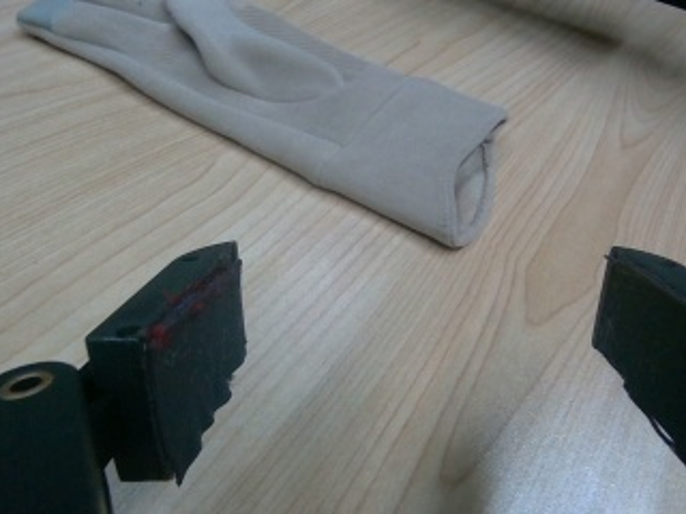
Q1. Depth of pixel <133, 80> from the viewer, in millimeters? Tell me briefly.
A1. The distance between the lens and pixel <133, 80> is 216 millimeters.

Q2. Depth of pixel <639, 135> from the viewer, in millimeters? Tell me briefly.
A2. The distance between the lens and pixel <639, 135> is 223 millimeters.

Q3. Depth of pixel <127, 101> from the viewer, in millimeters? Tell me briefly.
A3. The distance between the lens and pixel <127, 101> is 209 millimeters.

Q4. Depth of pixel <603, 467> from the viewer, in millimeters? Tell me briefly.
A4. The distance between the lens and pixel <603, 467> is 115 millimeters.

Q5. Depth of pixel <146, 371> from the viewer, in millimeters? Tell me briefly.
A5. The distance between the lens and pixel <146, 371> is 63 millimeters.

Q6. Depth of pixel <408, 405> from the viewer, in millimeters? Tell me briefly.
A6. The distance between the lens and pixel <408, 405> is 124 millimeters.

